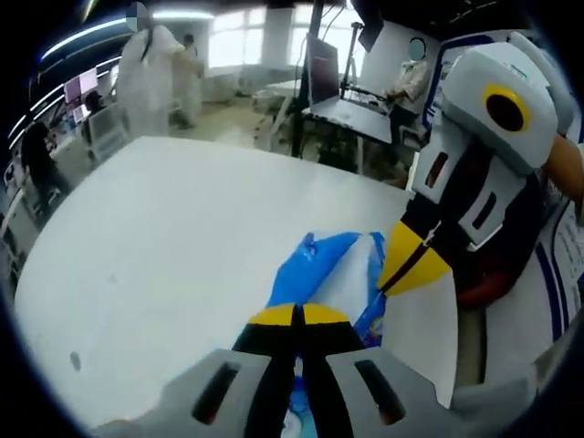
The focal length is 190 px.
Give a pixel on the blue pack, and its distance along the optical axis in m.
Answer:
(315, 260), 0.142 m

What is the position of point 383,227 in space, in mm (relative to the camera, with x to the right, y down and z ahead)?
(170, 21, 360)

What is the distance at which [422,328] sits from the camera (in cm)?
21.7

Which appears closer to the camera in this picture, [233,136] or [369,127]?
[369,127]

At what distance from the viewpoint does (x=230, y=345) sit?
0.623 feet

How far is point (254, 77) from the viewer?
3392 mm

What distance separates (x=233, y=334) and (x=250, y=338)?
18.0cm

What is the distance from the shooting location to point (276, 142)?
202.5cm

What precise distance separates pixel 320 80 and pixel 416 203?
1.825ft

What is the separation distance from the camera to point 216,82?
3.210m

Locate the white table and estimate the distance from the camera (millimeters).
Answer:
(182,247), 278 millimeters

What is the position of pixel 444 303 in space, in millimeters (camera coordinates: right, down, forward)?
(262, 155, 246)

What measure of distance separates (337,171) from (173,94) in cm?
288.0

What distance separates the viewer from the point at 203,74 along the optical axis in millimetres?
3095

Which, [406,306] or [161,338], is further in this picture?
[406,306]

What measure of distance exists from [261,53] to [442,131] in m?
4.736

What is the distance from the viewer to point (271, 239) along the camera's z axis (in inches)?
12.34

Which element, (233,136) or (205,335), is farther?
(233,136)

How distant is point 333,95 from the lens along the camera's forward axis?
61.0cm
